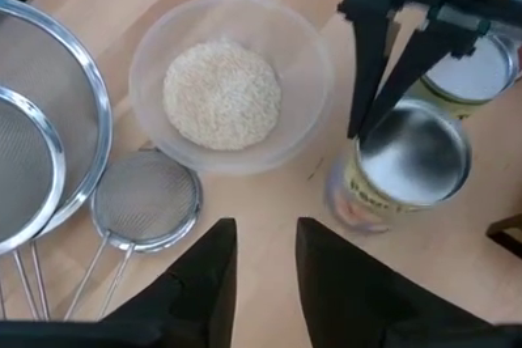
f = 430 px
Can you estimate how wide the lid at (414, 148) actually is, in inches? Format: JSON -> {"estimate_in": 2.2}
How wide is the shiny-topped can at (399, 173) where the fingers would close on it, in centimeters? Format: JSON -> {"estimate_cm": 5.2}
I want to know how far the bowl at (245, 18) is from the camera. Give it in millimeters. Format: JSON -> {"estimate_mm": 363}
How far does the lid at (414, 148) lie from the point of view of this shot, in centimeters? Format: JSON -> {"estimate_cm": 24.7}
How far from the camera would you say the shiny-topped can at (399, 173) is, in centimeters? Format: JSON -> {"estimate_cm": 24.3}
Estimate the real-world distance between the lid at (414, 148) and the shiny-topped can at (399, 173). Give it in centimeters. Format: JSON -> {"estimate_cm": 1.8}
